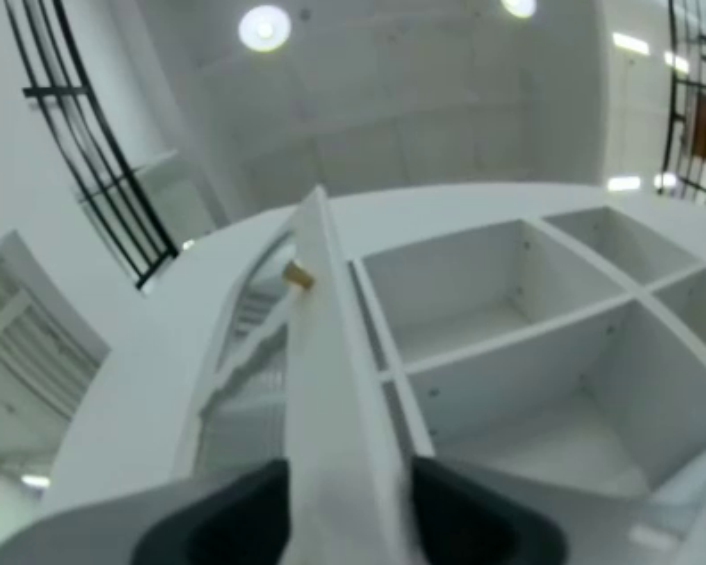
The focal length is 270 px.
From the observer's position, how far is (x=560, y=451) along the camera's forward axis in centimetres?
34.1

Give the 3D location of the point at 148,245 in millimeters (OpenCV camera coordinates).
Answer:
(-1657, -361, 1902)

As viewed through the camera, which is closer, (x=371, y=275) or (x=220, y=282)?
(x=371, y=275)

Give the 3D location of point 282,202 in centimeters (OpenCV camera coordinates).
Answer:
(-114.5, -134.1, 435.0)

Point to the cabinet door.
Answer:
(341, 460)

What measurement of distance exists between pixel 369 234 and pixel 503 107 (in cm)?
472.1

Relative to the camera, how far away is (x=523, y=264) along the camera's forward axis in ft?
1.96

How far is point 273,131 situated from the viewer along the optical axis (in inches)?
147.52

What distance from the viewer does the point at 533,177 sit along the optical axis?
4.73m

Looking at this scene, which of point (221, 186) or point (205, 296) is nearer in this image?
point (205, 296)

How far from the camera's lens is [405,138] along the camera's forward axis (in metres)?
4.15

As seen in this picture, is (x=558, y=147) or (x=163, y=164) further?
(x=558, y=147)

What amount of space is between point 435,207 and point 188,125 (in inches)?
127.19

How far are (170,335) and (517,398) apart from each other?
47.07 inches

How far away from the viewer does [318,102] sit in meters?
3.64

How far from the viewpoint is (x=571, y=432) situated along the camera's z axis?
36.1 cm

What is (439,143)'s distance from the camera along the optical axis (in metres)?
4.27

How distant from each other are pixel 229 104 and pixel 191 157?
1138 millimetres
